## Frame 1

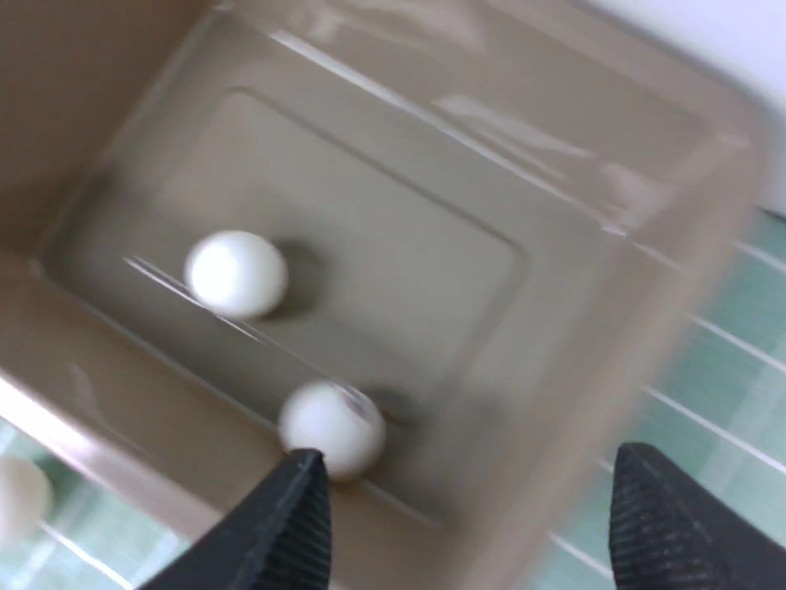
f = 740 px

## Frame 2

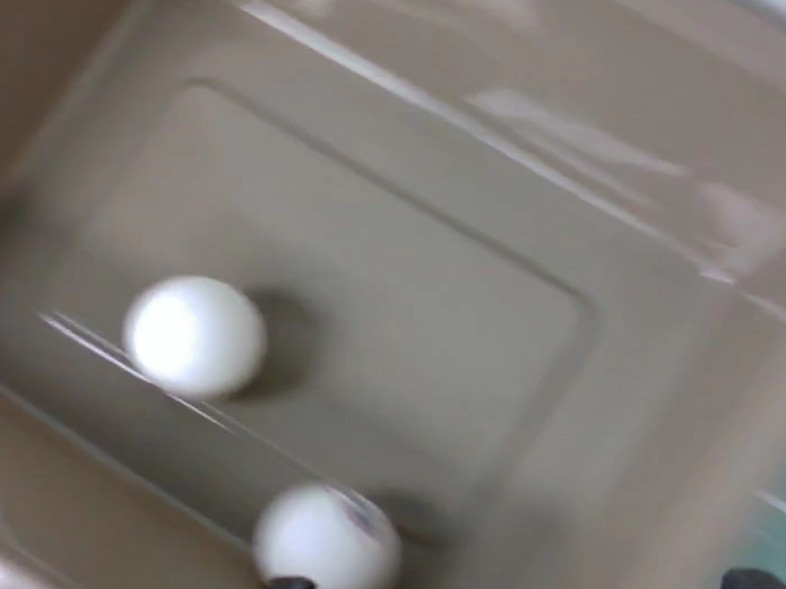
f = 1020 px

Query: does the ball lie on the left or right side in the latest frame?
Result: Left.
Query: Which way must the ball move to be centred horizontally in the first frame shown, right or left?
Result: Right.
